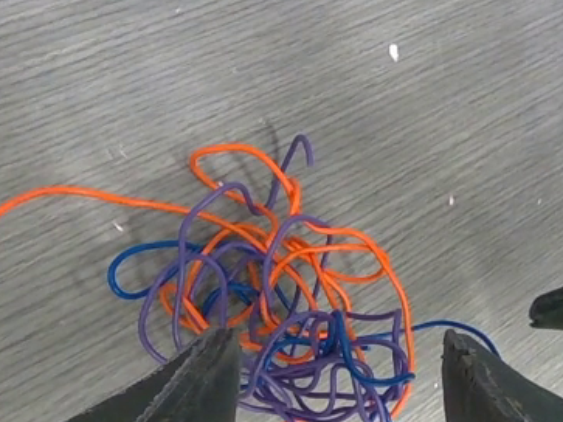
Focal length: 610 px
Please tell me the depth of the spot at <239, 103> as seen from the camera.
20.2 cm.
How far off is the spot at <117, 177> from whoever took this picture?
18.9 cm.
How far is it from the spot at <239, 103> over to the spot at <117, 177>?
4.5 cm.
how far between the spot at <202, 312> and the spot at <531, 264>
15.0 cm.
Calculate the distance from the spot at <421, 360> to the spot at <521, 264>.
6.4 cm.
